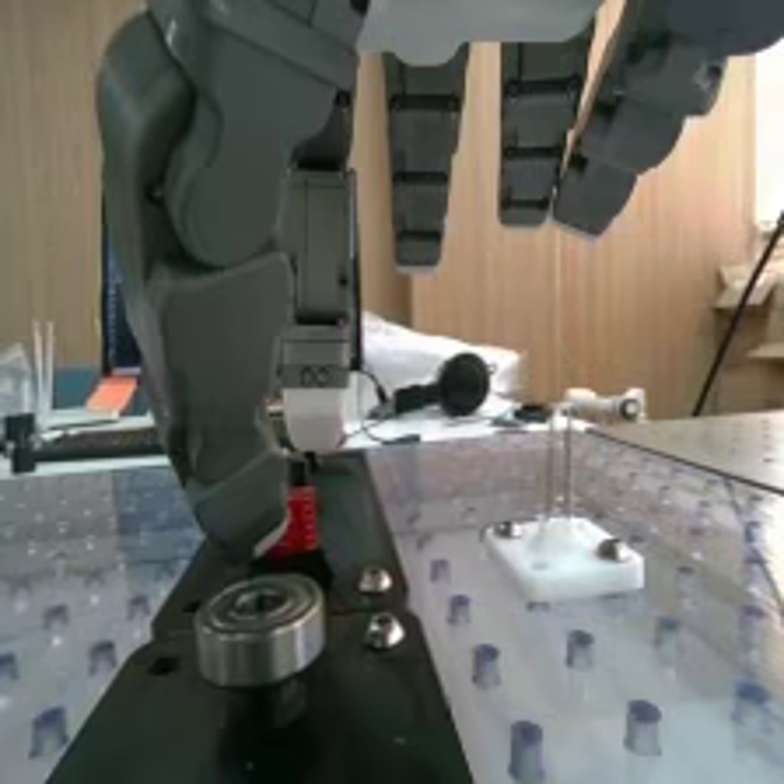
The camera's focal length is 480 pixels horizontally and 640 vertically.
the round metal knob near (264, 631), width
2.3 cm
